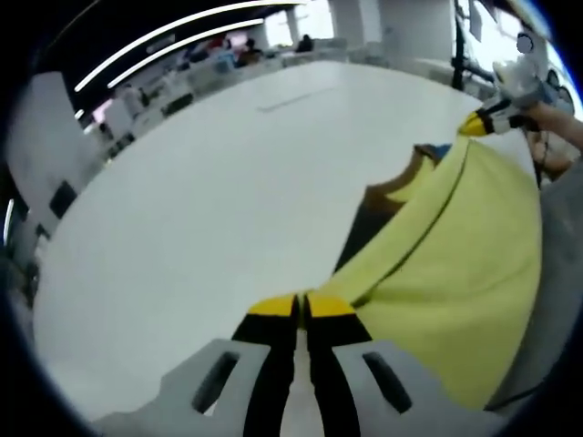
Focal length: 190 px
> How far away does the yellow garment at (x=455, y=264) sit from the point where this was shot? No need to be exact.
Approximately 11 cm
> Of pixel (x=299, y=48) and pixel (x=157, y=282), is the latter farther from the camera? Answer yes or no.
No
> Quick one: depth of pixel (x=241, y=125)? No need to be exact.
Approximately 36 cm
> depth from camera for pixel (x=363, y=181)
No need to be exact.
Approximately 20 cm
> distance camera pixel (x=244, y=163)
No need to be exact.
Approximately 26 cm
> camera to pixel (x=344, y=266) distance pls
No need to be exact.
Approximately 13 cm
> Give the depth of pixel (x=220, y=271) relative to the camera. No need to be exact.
Approximately 16 cm
